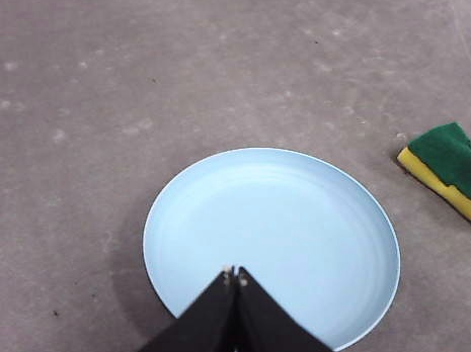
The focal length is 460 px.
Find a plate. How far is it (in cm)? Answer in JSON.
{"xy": [280, 213], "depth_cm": 40.8}
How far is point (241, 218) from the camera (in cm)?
40.2
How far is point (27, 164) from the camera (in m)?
0.43
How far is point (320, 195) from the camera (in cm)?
42.1
